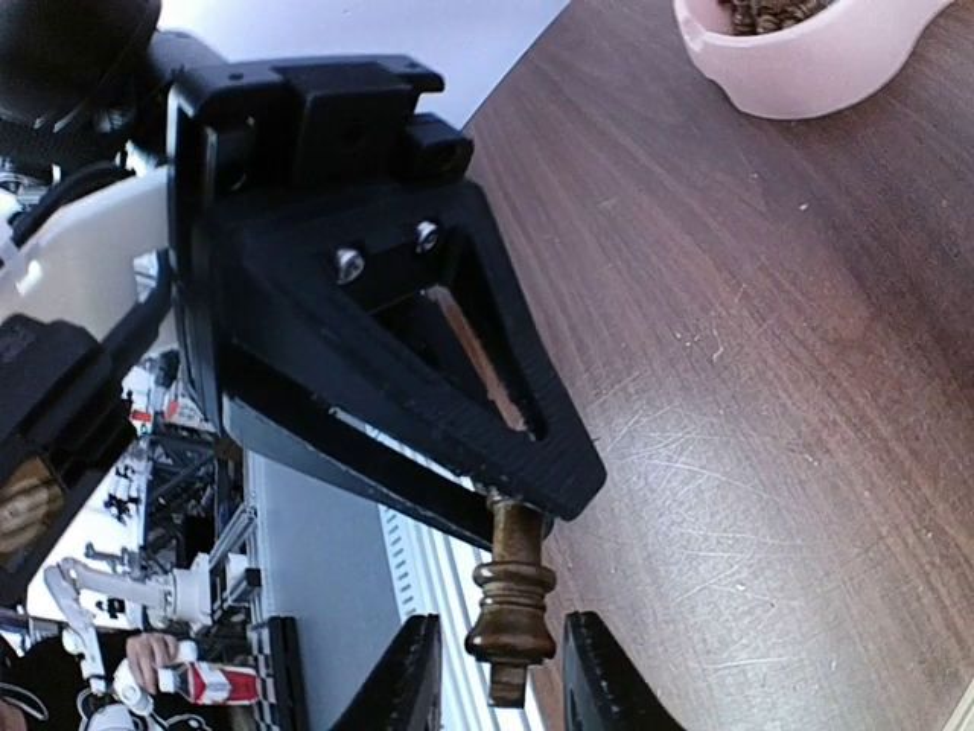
the bowl located at (792, 69) distance from fingertips = 28.6 centimetres
